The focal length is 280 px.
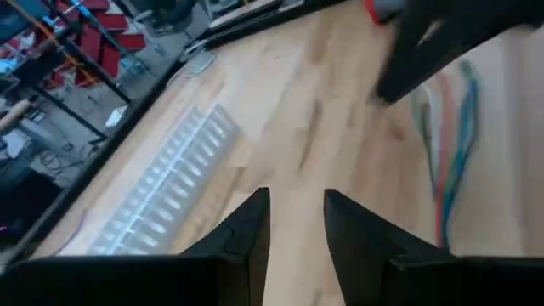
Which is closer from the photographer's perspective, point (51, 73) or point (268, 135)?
point (268, 135)

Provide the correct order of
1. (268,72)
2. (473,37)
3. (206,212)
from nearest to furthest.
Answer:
1. (473,37)
2. (206,212)
3. (268,72)

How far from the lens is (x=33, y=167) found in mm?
2176

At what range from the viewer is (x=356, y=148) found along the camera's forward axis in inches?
9.48

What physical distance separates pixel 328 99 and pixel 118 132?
17.68 inches

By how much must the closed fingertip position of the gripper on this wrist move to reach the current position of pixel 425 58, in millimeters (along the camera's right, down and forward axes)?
(55, -61, 9)

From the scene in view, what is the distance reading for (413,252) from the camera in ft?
0.197

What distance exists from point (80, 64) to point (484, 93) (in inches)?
126.37

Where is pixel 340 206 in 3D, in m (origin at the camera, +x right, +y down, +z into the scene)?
(0.022, 0.016, 0.090)

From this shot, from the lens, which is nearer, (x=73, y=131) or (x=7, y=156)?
(x=7, y=156)

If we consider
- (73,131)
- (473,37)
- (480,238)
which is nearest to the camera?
(473,37)

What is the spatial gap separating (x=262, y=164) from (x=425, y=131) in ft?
0.507

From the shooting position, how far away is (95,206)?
1.417 ft

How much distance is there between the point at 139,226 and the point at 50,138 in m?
2.783

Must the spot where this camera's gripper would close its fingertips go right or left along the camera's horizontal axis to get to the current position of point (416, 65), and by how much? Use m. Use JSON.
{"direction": "right", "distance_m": 0.053}

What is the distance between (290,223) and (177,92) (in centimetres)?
44.0

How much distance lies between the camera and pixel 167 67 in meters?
0.637

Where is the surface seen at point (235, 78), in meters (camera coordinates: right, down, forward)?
(-0.064, -0.129, 0.459)

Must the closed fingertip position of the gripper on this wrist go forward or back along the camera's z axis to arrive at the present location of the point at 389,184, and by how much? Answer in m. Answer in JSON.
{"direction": "forward", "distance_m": 0.095}

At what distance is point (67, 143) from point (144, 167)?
2705mm

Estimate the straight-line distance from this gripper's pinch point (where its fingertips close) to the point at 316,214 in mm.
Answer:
117

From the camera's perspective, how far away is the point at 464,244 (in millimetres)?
159

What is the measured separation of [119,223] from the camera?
0.296 meters

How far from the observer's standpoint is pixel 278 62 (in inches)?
16.43

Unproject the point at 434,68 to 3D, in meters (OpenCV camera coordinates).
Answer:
(0.071, -0.039, 0.120)

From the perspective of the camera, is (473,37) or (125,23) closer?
(473,37)

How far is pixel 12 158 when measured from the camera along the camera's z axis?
2.080m
